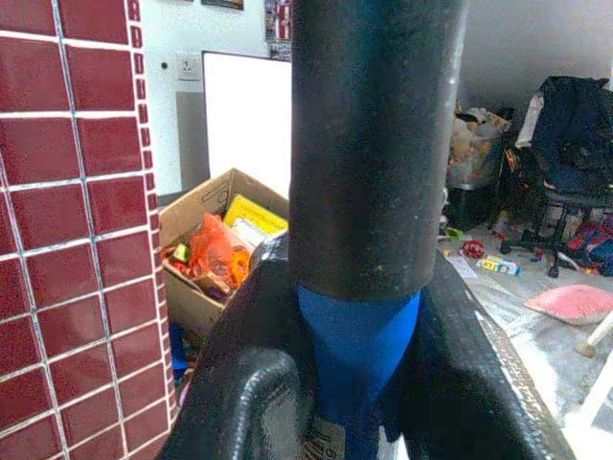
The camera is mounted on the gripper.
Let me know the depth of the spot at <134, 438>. That's 41.1 cm.
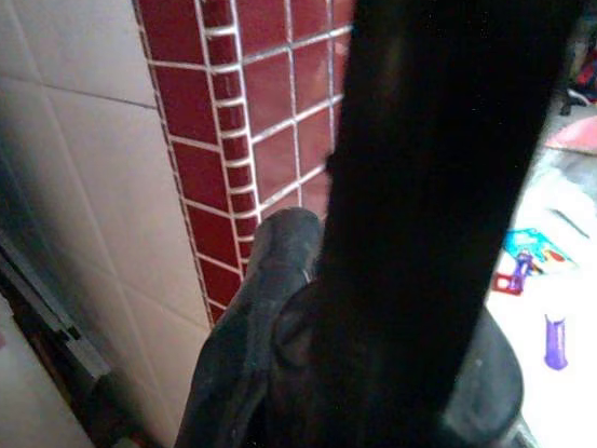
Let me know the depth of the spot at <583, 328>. That's 105.7 cm.
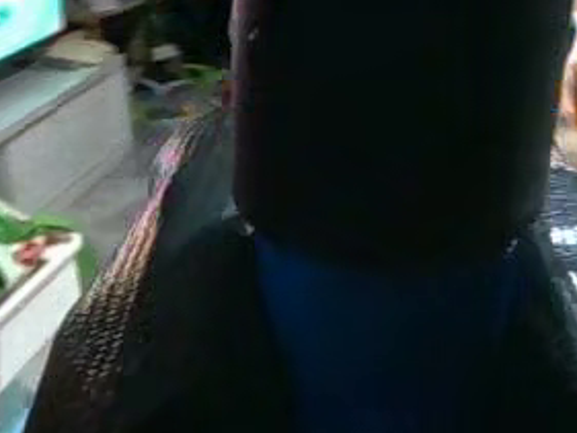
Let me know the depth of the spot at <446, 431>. That's 6.8 cm.
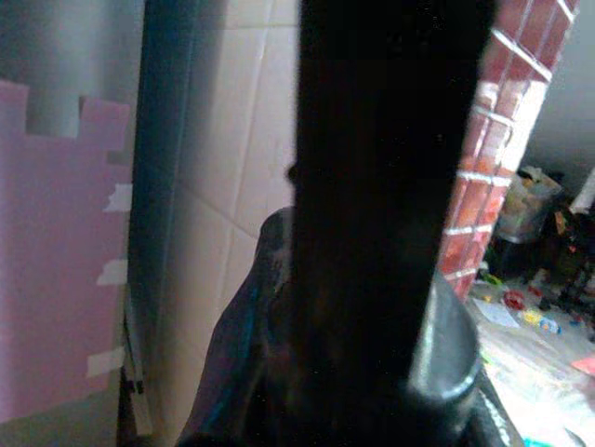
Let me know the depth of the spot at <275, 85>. That's 42.8 cm.
